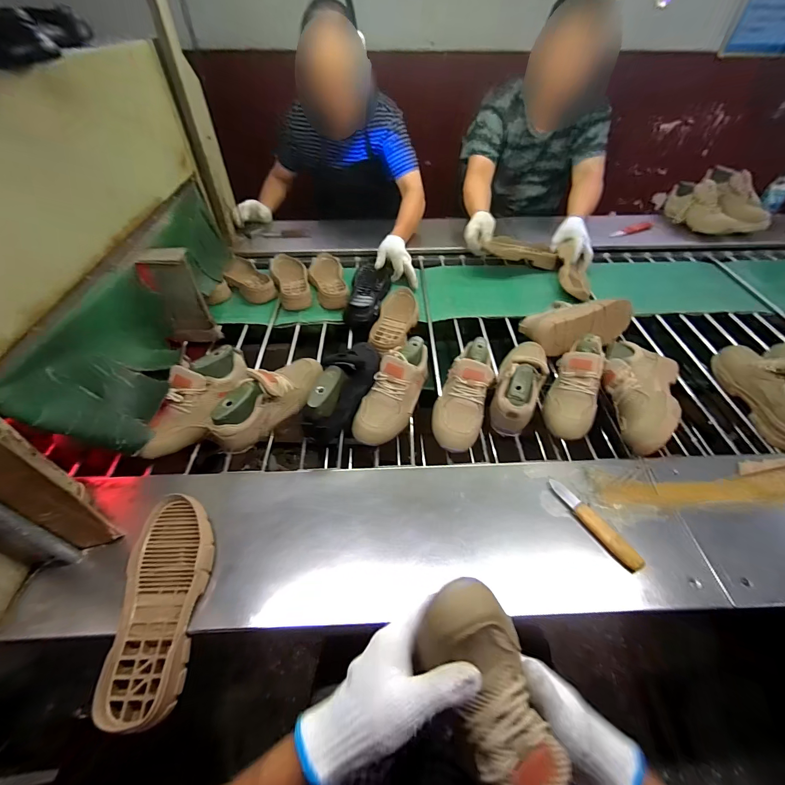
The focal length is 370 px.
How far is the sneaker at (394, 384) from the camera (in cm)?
73.8
